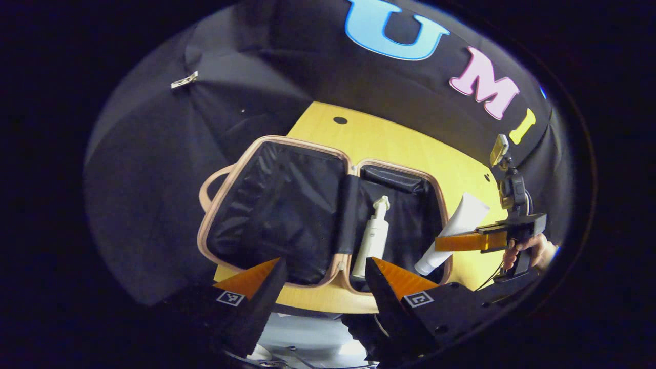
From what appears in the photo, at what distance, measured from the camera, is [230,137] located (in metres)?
0.57

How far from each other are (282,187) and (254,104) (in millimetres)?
502

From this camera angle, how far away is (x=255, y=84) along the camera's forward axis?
0.47 metres

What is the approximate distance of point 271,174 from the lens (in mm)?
332

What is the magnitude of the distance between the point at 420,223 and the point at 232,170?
444 mm

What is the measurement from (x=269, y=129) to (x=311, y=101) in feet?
0.81

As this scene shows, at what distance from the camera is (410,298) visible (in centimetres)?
6.2

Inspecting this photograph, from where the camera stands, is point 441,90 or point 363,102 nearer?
point 441,90

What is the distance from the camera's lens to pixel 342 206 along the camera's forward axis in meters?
0.30

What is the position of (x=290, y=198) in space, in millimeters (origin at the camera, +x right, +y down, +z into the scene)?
(-71, 22, 306)

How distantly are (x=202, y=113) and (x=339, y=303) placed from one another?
2.372ft

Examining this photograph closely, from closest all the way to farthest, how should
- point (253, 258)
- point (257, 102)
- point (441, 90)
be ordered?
point (253, 258)
point (441, 90)
point (257, 102)

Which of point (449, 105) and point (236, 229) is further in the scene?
point (449, 105)

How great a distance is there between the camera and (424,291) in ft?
0.21

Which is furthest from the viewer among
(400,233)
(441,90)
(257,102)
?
(257,102)

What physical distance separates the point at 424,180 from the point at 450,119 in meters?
0.43

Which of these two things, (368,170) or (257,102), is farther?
(257,102)

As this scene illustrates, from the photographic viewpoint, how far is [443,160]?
568 millimetres

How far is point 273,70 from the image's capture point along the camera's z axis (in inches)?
17.72

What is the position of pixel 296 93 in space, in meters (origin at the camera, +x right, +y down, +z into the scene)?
(-0.135, -0.467, 0.589)

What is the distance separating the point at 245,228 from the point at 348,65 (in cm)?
62.1

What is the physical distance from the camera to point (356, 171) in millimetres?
348

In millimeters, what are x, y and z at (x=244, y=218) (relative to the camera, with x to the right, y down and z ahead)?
(-150, 61, 263)
